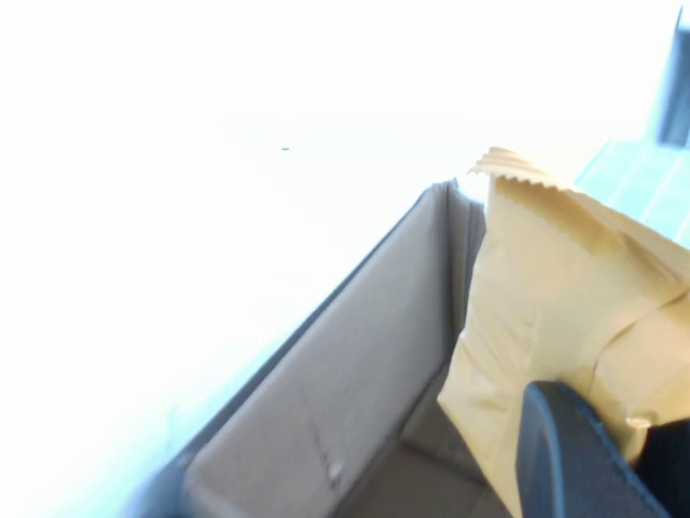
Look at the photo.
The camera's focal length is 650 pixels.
| measured depth of the yellow-orange bag at pixel column 560, row 324 (millimeters) | 123 |
| larger camera distance pixel column 65, row 444 or pixel column 289, row 479 | pixel column 289, row 479 |
| pixel column 314, row 199 camera range (millimeters) | 372 |
| pixel column 263, row 24 range from camera (millimeters) | 297 |
| depth reading for pixel column 37, row 427 (millimeters) | 277 |
